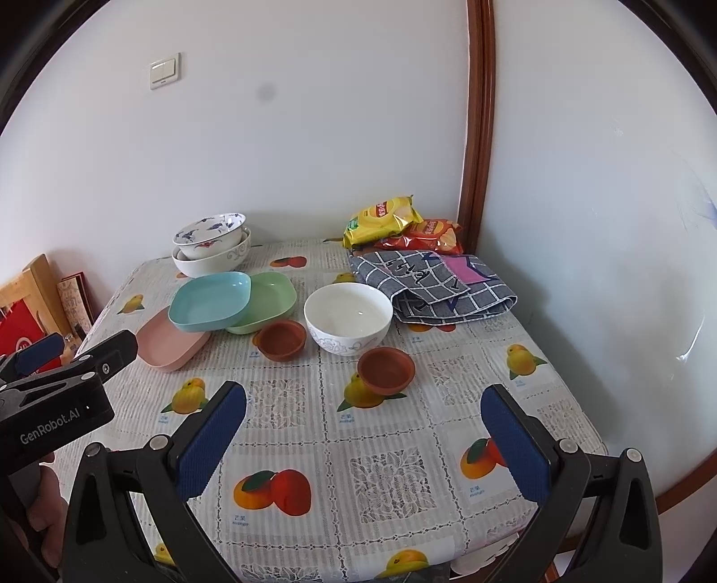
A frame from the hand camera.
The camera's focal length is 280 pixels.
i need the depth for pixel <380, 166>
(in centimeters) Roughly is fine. 65cm
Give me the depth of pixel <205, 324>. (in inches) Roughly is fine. 14in
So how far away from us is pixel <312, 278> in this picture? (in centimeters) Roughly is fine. 55cm
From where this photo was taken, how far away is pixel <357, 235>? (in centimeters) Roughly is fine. 61cm
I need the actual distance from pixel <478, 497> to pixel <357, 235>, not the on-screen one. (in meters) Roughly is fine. 0.54m
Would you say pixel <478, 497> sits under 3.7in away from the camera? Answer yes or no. no
